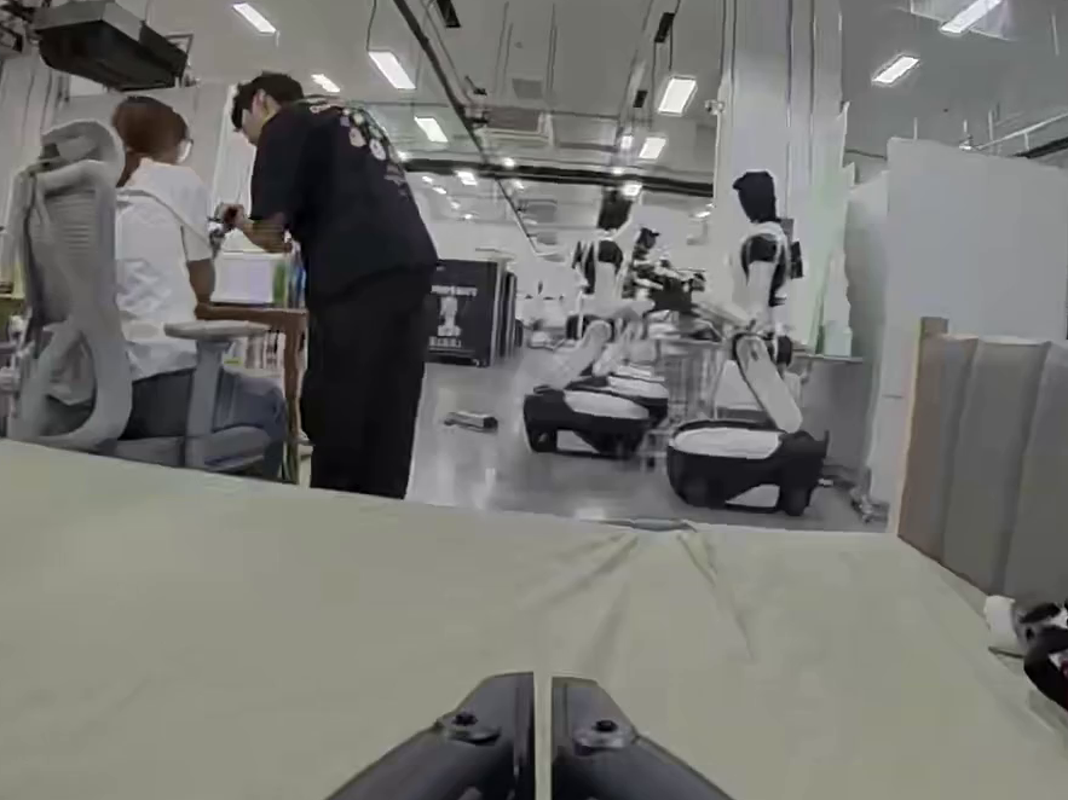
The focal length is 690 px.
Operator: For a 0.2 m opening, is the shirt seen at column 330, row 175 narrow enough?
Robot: No
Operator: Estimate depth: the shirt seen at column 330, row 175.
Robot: 160.8 cm
